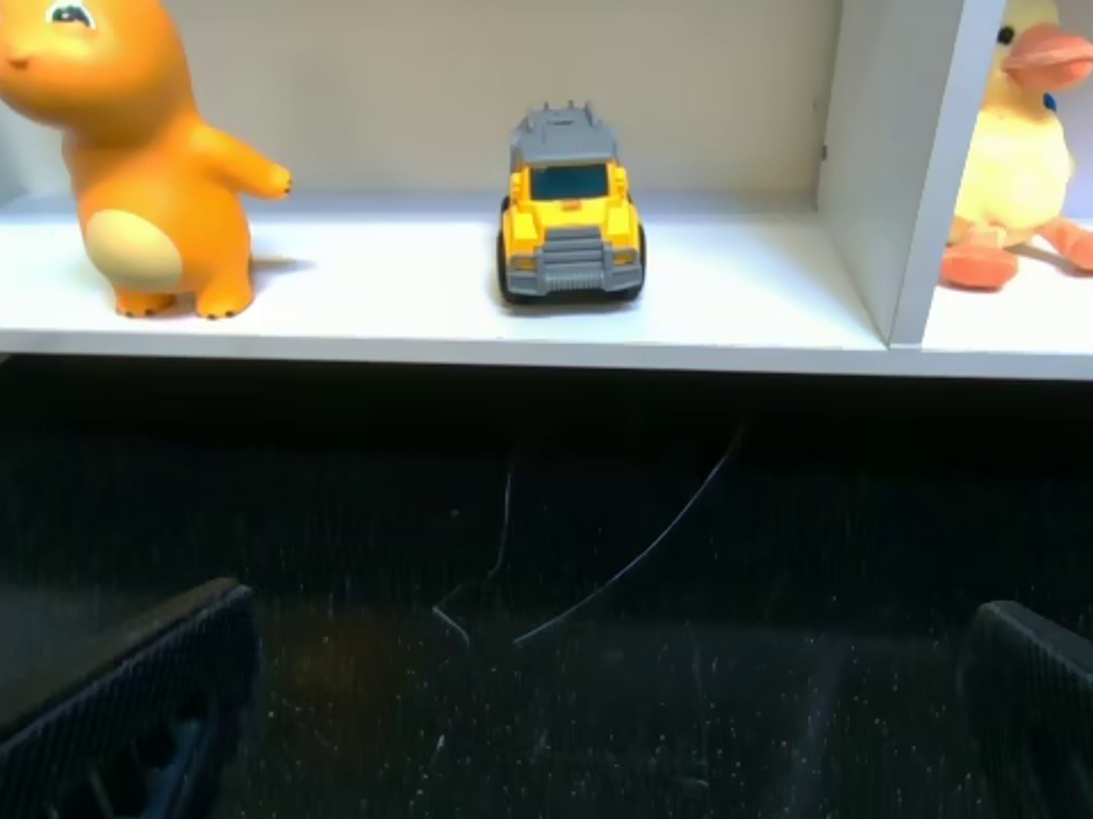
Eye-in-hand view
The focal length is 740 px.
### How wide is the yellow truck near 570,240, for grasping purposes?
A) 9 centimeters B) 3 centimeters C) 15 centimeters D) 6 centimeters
D

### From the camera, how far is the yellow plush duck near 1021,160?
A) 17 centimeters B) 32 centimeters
B

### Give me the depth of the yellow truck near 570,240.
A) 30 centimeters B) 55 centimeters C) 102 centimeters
A

